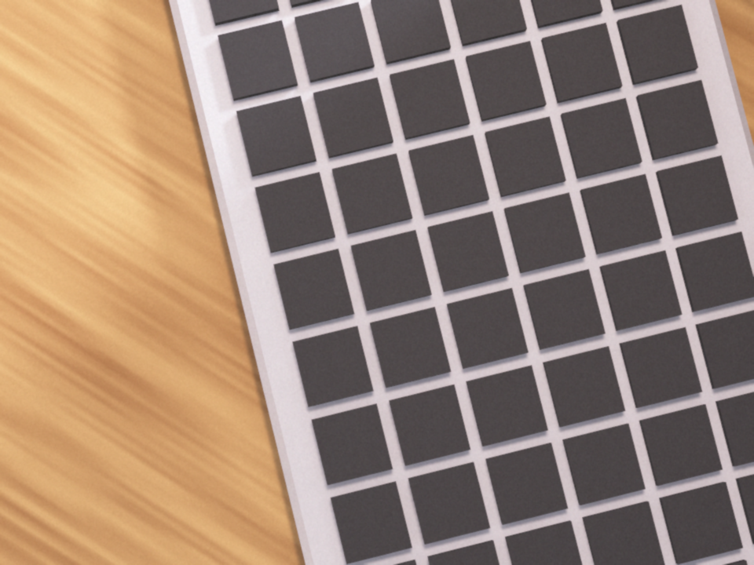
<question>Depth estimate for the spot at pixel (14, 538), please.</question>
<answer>roughly 41.9 centimeters</answer>
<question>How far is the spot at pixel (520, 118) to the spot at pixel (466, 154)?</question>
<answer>roughly 1.7 centimeters</answer>
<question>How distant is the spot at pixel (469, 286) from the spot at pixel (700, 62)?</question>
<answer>roughly 7.9 centimeters</answer>
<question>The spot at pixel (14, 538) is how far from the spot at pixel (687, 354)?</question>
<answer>roughly 16.9 centimeters</answer>
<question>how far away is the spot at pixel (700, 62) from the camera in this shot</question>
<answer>roughly 41.8 centimeters</answer>
